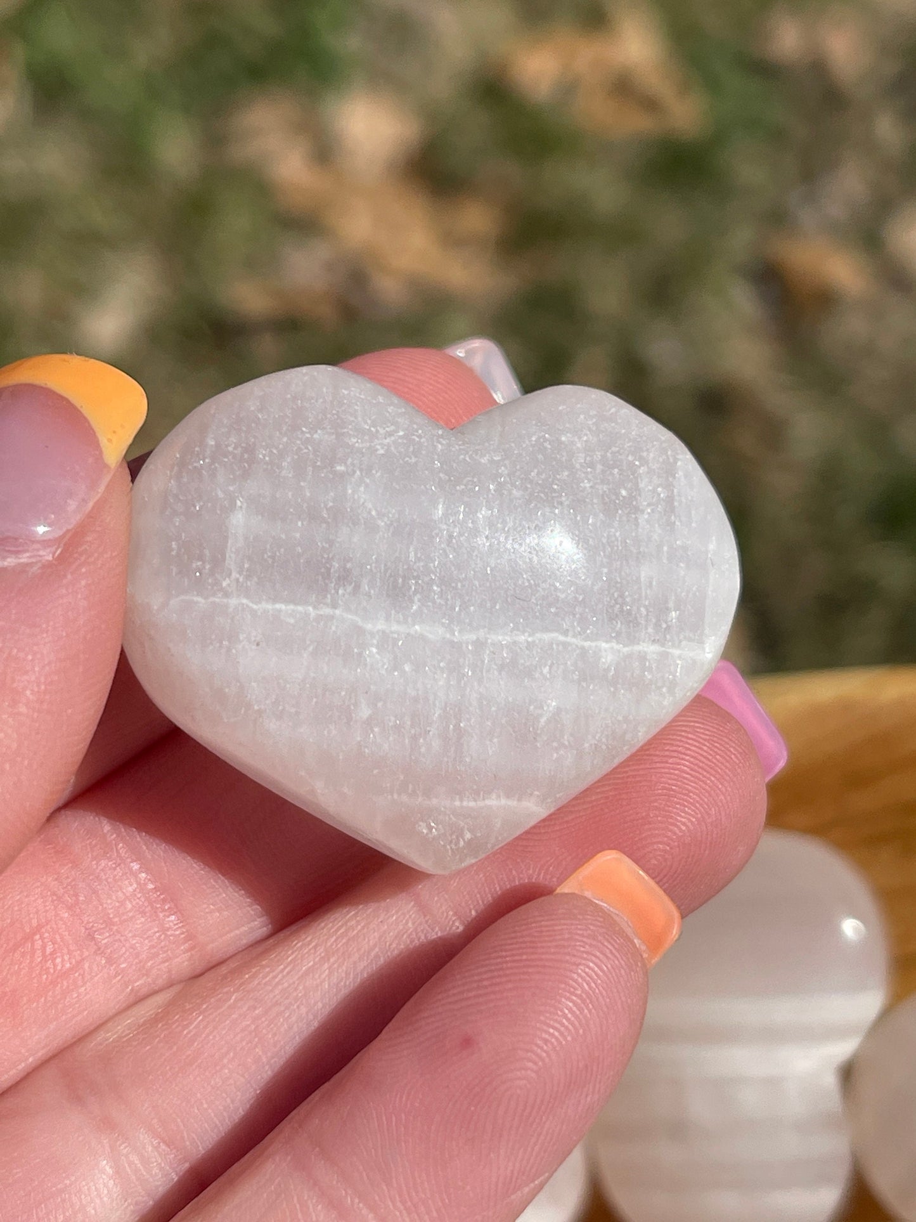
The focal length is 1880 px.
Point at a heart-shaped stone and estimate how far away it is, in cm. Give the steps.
Pixel: (424, 600)
Endpoints: (131, 585), (732, 615)
Apparent span = sqrt((732 - 131)^2 + (615 - 585)^2) = 602 px
Actual span ≈ 4.5 cm
Depth = focal length * actual span / apparent span = 1880 * 4.5 / 602 = 14.1 cm
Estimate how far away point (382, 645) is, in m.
0.140
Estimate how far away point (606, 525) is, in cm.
14.2
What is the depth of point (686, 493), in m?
0.144
